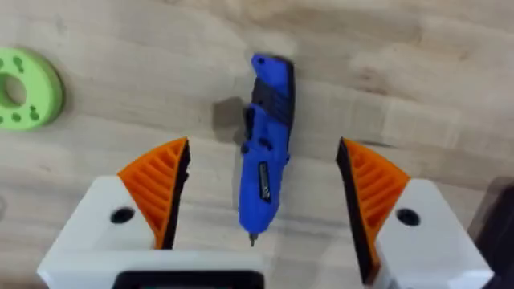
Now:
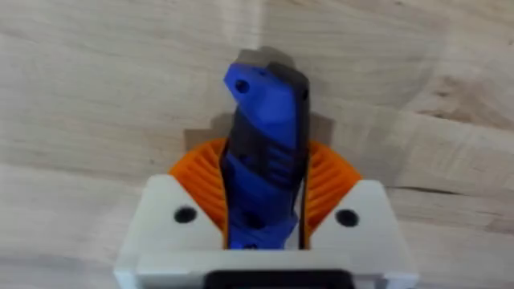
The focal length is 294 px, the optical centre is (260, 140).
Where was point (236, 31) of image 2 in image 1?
[252, 42]
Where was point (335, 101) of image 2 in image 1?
[306, 81]
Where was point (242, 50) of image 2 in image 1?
[255, 52]
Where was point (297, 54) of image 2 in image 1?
[284, 54]
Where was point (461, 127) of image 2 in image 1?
[382, 98]
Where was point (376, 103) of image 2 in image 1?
[330, 82]
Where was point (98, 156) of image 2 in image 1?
[169, 116]
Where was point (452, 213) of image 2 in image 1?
[393, 163]
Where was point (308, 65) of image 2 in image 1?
[290, 60]
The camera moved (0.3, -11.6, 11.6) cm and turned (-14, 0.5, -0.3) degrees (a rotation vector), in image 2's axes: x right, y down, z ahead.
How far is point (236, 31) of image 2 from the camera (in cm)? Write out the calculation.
In image 1: (252, 42)
Lens distortion: small
Corrected for the turn = (252, 42) rotated by (14, -0.5, 0.3) degrees = (249, -47)
Parallax in y = -47 - 31 = -78 px
Pixels from centre = -47 - 140 = -187 px
Depth = (focal length · move down - pixels from centre · move ahead) / parallax = (294 · (-11.6) - (-187) · 11.6) / (-78) = (-3410.4 - (-2169.2)) / (-78) = -1241.2 / (-78) = 15.9 cm
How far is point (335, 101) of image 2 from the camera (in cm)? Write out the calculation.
In image 1: (306, 81)
Lens distortion: small
Corrected for the turn = (306, 81) rotated by (14, -0.5, 0.3) degrees = (308, 1)
Parallax in y = 1 - 101 = -100 px
Pixels from centre = 1 - 140 = -139 px
Depth = (focal length · move down - pixels from centre · move ahead) / parallax = (294 · (-11.6) - (-139) · 11.6) / (-100) = (-3410.4 - (-1612.4)) / (-100) = -1798 / (-100) = 18.0 cm
